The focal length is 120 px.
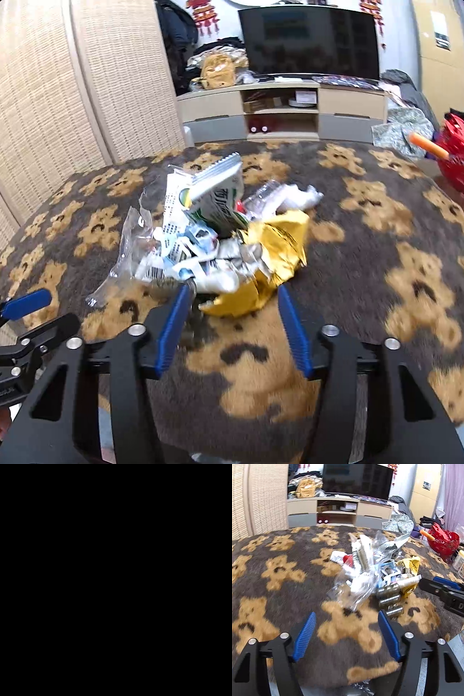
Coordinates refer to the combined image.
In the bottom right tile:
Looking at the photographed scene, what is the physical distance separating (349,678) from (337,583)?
169 millimetres

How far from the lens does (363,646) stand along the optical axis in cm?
15.3

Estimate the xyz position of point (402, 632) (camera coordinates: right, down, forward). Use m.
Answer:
(0.043, 0.040, 0.079)

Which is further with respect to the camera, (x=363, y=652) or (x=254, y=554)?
(x=254, y=554)

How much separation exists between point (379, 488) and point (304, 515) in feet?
4.049

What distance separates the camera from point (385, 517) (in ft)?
4.624

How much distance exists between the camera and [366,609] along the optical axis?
0.658 feet

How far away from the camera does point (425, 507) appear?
1330 millimetres

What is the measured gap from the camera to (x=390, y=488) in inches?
59.40

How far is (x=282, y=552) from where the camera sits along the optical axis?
304 mm

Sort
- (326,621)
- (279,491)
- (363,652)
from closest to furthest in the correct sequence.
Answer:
(363,652), (326,621), (279,491)

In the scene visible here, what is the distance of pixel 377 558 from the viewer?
21.1 cm

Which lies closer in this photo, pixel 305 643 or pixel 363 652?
pixel 305 643

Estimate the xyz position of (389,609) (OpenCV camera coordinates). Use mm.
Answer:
(73, 51, 195)

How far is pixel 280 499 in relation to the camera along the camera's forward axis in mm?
681

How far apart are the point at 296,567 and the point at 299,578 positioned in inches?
1.50

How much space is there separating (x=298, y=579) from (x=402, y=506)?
77.81 inches
